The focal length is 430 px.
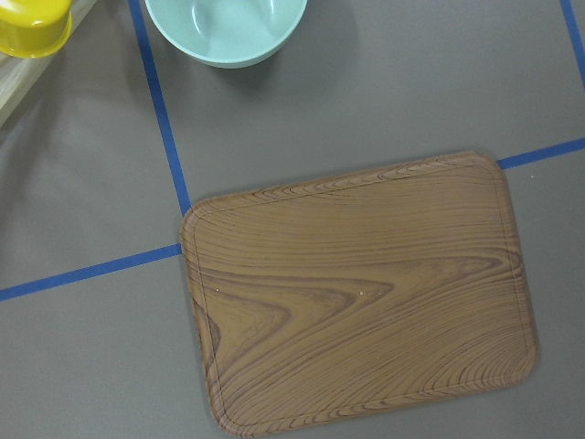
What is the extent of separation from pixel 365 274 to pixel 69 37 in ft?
1.158

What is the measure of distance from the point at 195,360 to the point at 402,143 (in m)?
0.278

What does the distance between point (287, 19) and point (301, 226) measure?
0.606 ft

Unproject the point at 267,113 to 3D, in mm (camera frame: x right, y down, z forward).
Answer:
(-24, -101, 398)

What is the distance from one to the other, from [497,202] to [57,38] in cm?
40.6

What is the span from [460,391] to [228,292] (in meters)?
0.231

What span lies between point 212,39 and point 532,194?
1.090 ft

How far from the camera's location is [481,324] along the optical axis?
0.391 meters

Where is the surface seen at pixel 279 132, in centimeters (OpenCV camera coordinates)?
(-1.3, -8.4, 39.8)

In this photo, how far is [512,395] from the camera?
1.284ft

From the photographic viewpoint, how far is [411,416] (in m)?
0.389

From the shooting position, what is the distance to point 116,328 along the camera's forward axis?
388 millimetres

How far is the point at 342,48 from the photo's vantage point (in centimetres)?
40.2

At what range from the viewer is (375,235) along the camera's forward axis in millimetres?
390

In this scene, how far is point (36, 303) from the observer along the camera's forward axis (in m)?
0.387

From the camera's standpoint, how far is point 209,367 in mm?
385

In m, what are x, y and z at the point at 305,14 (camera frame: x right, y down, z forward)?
(0.012, -0.198, 0.404)

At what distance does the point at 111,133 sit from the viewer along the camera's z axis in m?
0.394
